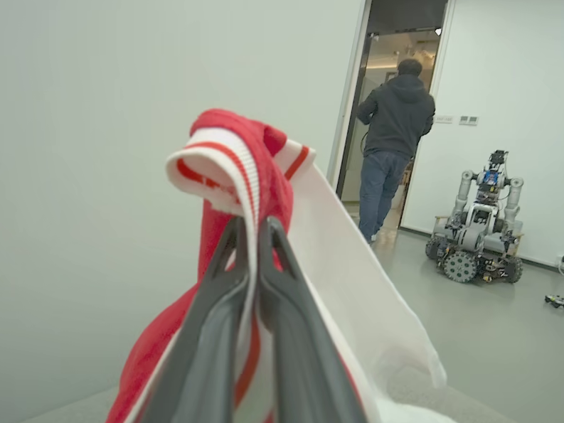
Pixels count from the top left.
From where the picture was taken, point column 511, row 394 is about 1.4 m away.
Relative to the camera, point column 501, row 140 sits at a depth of 3.4 m.
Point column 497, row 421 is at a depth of 0.6 m.
